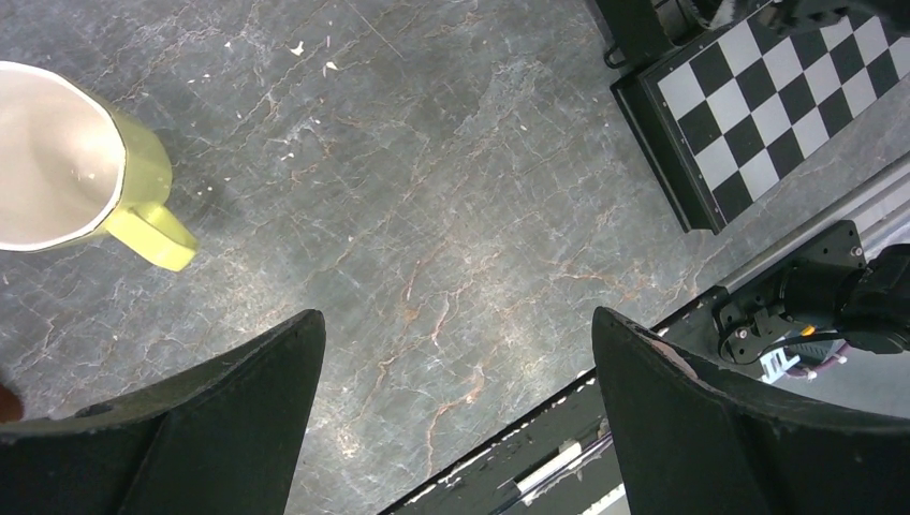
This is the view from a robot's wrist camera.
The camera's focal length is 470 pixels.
The lateral offset of the yellow cup from the gripper fingertips is 24.3 cm to the left.
Along where the gripper points, the separation between its tips and the yellow cup is 16.1 cm.
